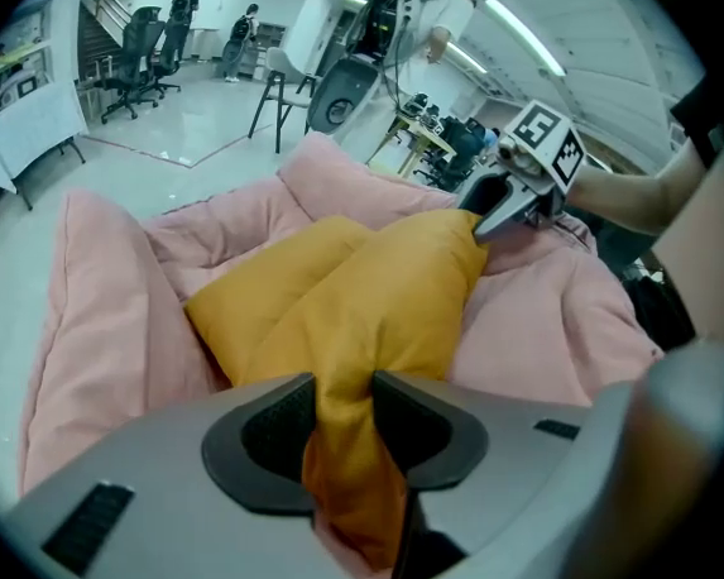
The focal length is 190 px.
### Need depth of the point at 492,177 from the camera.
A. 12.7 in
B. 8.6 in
B.

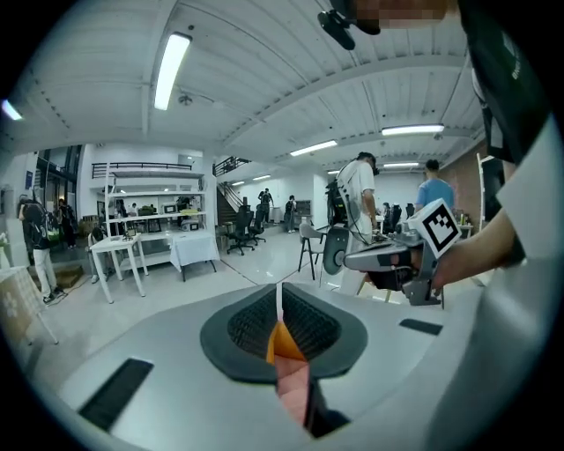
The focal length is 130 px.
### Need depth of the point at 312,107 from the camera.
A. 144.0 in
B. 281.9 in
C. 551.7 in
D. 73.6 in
D.

